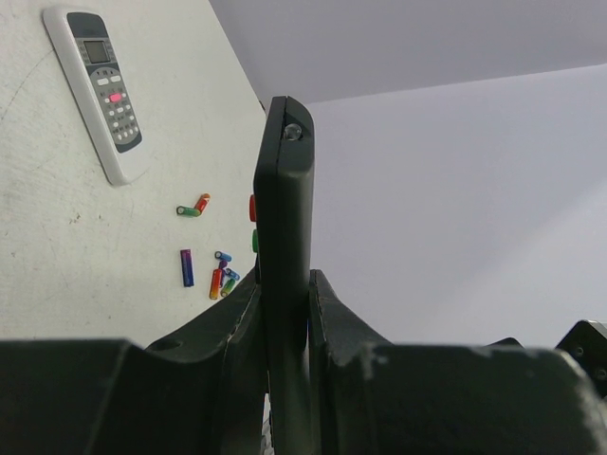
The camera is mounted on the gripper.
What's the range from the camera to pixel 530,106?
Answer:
roughly 89.1 centimeters
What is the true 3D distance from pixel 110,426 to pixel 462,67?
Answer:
roughly 99.7 centimeters
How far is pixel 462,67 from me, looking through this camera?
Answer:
roughly 85.9 centimeters
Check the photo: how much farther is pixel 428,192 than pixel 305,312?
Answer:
roughly 77.7 centimeters
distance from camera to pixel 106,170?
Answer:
roughly 30.0 centimeters
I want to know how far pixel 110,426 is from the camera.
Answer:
roughly 3.3 centimeters
